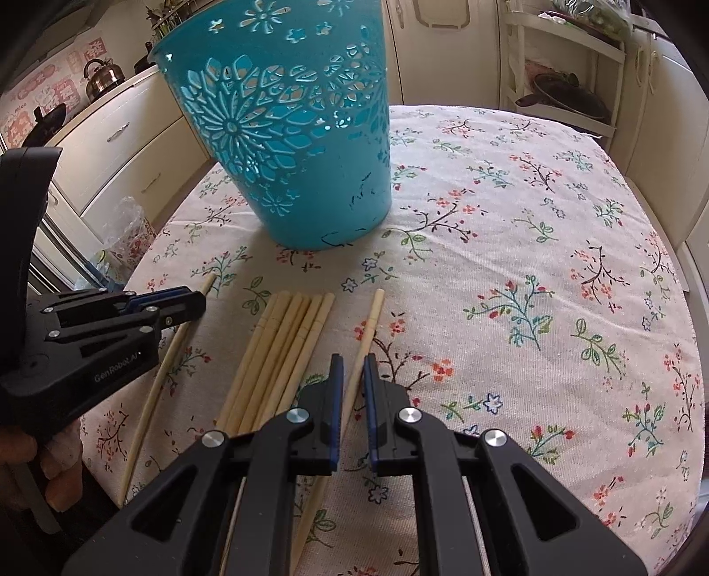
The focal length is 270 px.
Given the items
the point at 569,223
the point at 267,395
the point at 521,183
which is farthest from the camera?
the point at 521,183

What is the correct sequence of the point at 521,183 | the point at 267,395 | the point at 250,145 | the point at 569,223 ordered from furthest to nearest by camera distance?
1. the point at 521,183
2. the point at 569,223
3. the point at 267,395
4. the point at 250,145

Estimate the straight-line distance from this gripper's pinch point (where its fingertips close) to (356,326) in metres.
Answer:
0.03

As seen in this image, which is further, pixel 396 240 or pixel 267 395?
pixel 396 240

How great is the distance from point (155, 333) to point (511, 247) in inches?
8.18

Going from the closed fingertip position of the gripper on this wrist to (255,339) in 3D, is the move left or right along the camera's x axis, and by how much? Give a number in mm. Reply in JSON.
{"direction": "left", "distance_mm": 58}

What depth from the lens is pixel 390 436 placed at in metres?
0.07

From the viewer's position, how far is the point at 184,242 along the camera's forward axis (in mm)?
221

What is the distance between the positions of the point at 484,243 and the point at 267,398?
0.16 meters

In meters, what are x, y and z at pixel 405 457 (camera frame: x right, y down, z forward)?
(0.014, 0.045, 0.066)

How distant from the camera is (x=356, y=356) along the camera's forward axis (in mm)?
134

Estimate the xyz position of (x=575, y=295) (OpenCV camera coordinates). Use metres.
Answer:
(0.132, -0.001, 0.124)

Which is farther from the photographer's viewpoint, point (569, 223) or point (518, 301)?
point (569, 223)

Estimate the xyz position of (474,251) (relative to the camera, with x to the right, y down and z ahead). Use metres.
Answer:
(0.074, -0.028, 0.156)

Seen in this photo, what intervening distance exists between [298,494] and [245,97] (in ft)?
0.57

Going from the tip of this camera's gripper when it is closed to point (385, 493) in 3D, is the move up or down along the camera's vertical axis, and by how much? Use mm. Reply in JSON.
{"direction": "down", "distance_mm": 48}

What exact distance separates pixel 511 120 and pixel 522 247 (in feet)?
0.76

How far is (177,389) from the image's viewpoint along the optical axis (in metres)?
0.14

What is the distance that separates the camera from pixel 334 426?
7.8 cm

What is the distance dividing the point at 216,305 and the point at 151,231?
0.96 meters

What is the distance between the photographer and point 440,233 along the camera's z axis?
0.552 ft

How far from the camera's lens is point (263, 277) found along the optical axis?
176 mm

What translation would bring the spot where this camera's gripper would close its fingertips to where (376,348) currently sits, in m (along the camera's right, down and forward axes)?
(0.010, -0.010, 0.006)

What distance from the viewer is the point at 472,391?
11.2 cm

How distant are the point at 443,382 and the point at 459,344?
21 mm

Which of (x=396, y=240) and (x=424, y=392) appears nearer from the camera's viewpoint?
(x=424, y=392)

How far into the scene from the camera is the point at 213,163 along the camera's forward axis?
132.9cm
